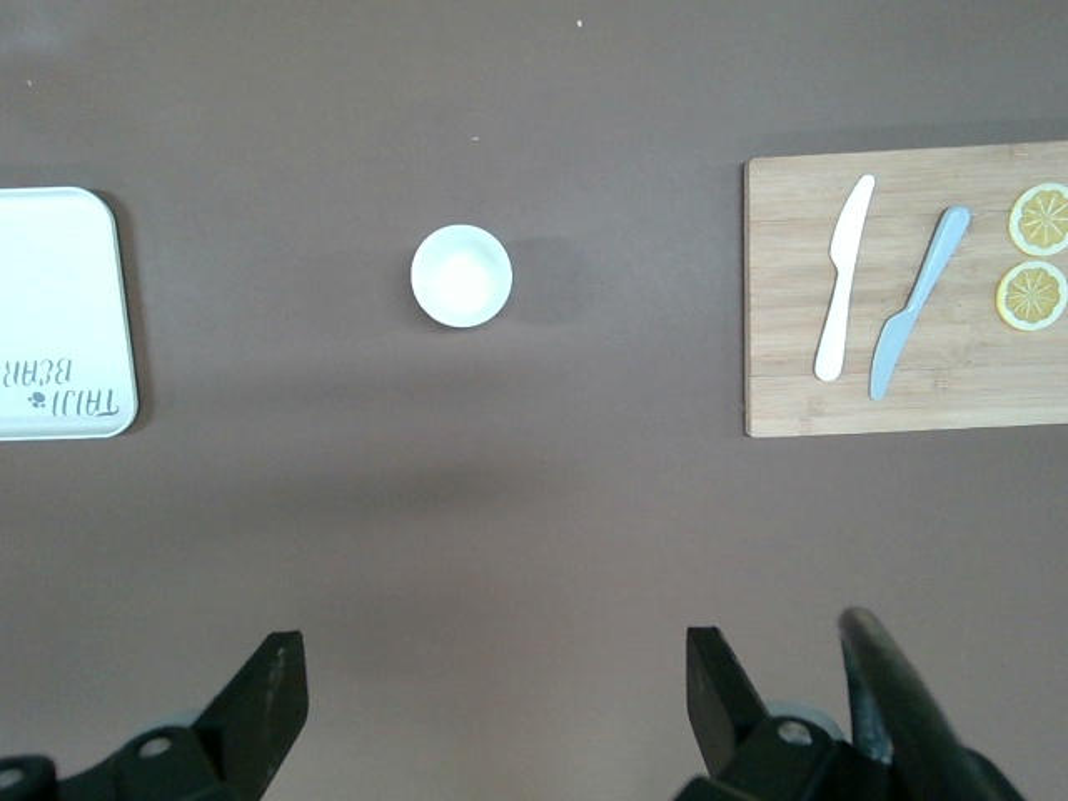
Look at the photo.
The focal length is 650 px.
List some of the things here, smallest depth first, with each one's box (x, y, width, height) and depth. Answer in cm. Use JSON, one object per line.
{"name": "white round cup", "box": [411, 225, 101, 102], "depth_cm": 51.9}
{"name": "blue plastic knife", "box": [869, 205, 102, 195], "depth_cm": 54.0}
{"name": "white plastic knife", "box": [814, 175, 60, 205], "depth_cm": 54.4}
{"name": "lemon slice", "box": [995, 260, 73, 72], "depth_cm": 55.0}
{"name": "wooden cutting board", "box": [744, 142, 324, 295], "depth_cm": 56.1}
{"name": "white rectangular tray", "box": [0, 187, 137, 254], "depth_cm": 58.2}

